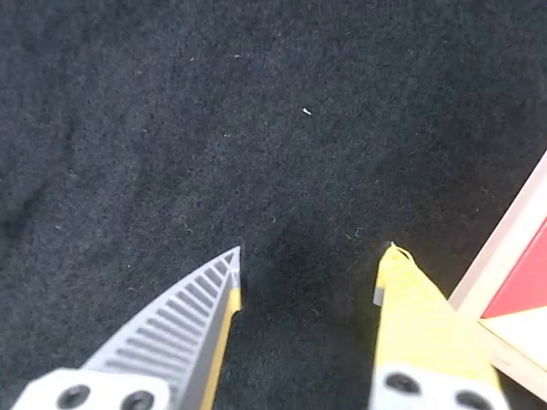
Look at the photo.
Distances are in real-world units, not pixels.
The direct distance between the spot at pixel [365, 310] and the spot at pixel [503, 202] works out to 6.9 centimetres.
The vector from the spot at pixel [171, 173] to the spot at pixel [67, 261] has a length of 5.0 centimetres.
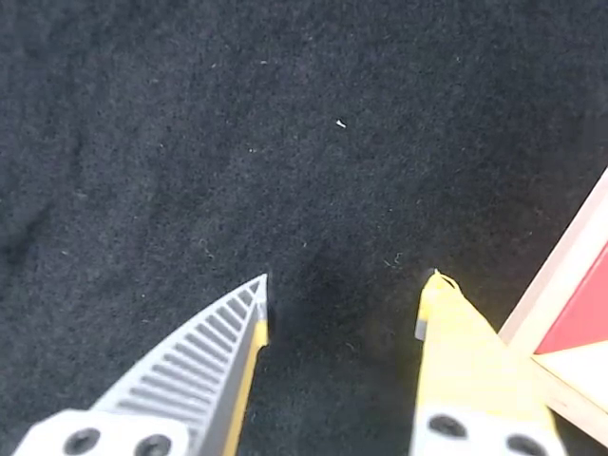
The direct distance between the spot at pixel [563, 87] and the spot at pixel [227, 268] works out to 13.3 centimetres.
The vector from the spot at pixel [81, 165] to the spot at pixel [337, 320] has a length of 10.1 centimetres.
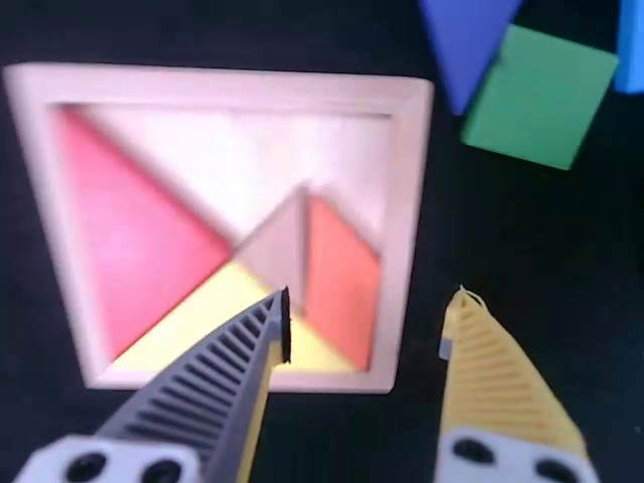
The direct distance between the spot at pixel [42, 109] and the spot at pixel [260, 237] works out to 7.7 centimetres.
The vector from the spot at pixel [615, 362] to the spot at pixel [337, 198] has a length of 13.1 centimetres.
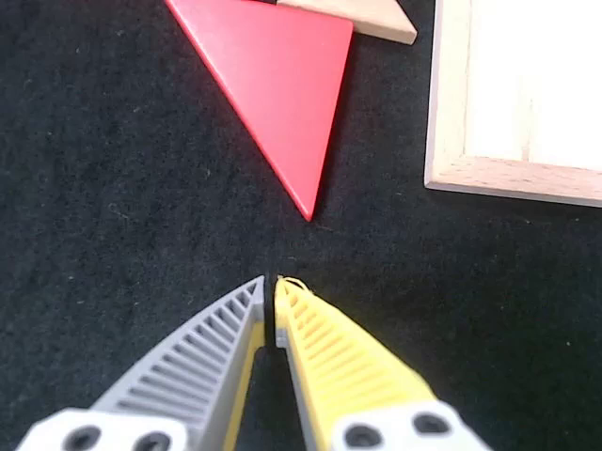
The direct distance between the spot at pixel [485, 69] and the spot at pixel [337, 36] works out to 5.1 centimetres.
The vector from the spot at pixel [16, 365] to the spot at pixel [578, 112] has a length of 20.3 centimetres.
